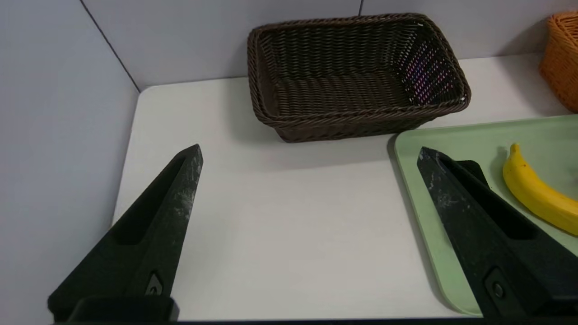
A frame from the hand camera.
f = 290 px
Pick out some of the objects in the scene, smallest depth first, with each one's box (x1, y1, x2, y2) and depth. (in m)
- black object: [48, 145, 203, 322], 0.067 m
- black object: [417, 147, 578, 317], 0.072 m
- yellow banana: [503, 144, 578, 236], 0.372 m
- light green tray: [395, 115, 578, 316], 0.460 m
- dark brown wicker basket: [247, 14, 471, 142], 0.534 m

